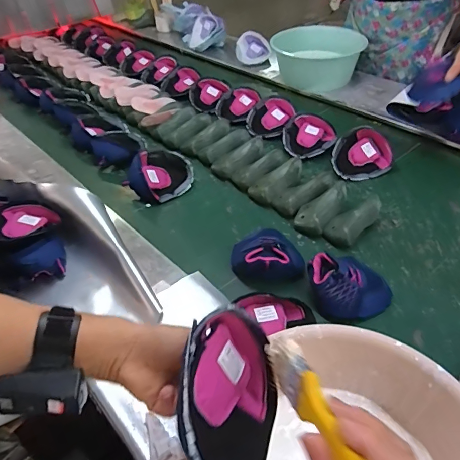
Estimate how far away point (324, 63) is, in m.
1.377
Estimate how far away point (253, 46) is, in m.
1.550
